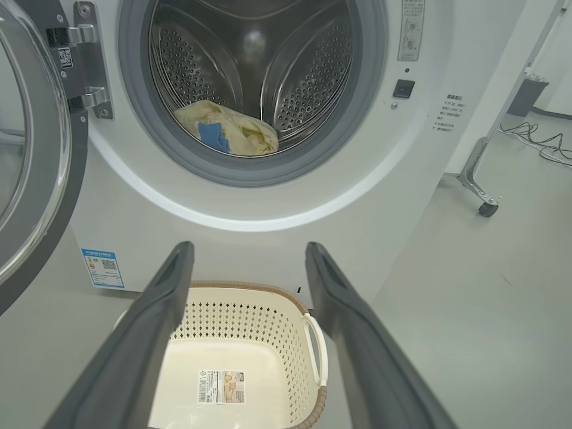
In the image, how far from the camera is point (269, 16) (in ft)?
1.831

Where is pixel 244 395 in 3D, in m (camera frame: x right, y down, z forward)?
(-0.070, 0.307, 0.490)

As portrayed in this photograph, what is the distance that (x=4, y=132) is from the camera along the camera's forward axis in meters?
0.238

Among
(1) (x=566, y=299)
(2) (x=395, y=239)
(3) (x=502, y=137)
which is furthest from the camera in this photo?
(3) (x=502, y=137)

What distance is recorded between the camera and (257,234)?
1.634 feet

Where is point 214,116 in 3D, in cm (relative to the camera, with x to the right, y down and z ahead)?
(-13.5, -18.6, 53.5)

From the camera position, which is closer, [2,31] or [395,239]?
[2,31]

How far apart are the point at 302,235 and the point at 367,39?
29.6cm

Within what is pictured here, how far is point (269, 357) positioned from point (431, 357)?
1.088 ft

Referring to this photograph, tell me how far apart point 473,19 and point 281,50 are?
1.242 feet

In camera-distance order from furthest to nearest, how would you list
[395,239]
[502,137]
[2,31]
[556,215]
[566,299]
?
[502,137]
[556,215]
[566,299]
[395,239]
[2,31]

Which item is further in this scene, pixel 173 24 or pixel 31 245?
pixel 173 24

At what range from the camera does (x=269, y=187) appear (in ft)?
1.538

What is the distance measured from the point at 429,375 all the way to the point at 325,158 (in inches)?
18.03

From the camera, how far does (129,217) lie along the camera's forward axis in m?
0.463

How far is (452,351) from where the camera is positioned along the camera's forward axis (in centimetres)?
64.5

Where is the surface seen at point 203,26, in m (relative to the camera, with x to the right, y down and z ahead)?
(-0.169, -0.390, 0.568)

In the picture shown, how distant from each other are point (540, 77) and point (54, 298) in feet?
11.532

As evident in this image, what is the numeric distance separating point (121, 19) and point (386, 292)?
2.439ft

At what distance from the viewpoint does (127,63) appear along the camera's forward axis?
13.32 inches

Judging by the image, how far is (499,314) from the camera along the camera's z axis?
75.2 centimetres

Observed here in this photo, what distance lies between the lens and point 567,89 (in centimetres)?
259.8

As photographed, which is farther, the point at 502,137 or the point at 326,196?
the point at 502,137
